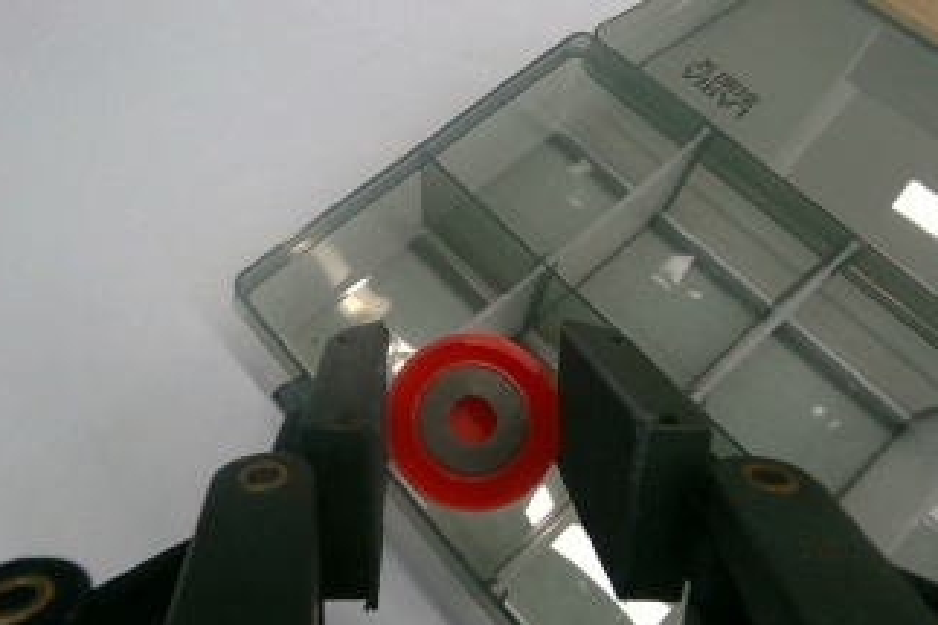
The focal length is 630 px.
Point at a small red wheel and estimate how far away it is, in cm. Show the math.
Position in the image: (471, 428)
Edges: (471, 335), (471, 510)
Size in pixels = 510 - 335 = 175 px
Real size ≈ 2.5 cm
Depth = focal length × real size / size in pixels = 630 × 2.5 / 175 = 9.0 cm
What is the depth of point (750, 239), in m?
0.205
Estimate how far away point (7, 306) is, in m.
0.205
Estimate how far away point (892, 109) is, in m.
0.224
